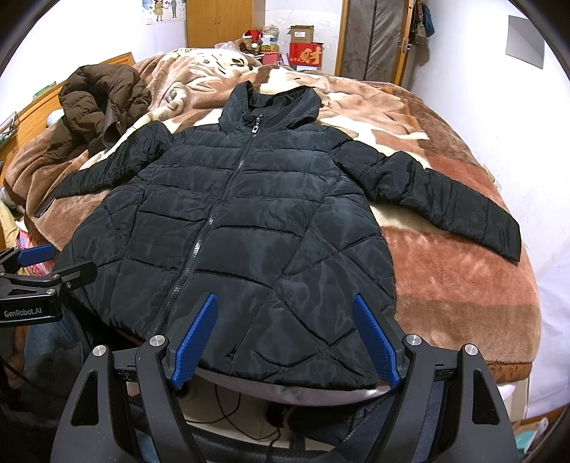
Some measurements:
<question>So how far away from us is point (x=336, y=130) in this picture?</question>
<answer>47.3cm.</answer>
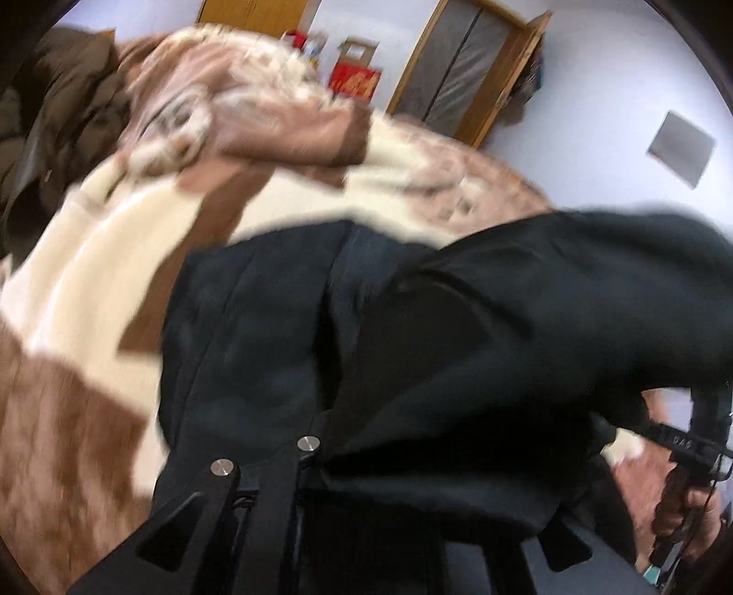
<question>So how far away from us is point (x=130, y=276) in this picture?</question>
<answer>20.7cm.</answer>
